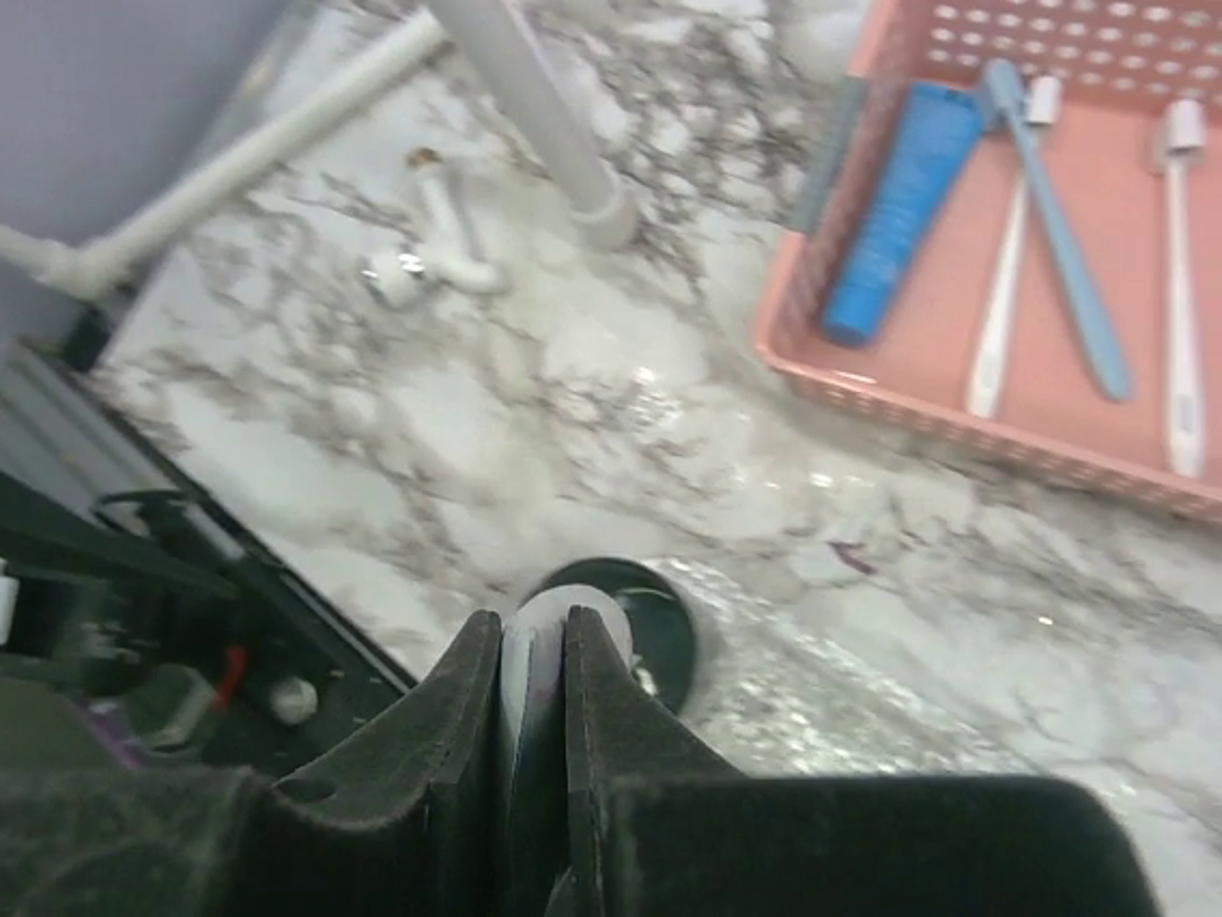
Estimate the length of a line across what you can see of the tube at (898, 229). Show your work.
Physical span ≈ 15.1 cm
Edge pixels: (854, 345), (953, 90)
Span in the image = √((953 − 854)² + (345 − 90)²) = 274 px
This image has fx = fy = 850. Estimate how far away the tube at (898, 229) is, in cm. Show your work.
Depth = focal length × physical span ÷ span in the image = 850 × 15.1 ÷ 274 = 46.8 cm
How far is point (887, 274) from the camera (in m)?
0.434
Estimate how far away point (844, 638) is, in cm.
44.5
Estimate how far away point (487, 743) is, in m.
0.098
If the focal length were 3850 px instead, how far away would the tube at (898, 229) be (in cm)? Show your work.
Depth = focal length × physical span ÷ span in the image = 3850 × 15.1 ÷ 274 = 212.2 cm
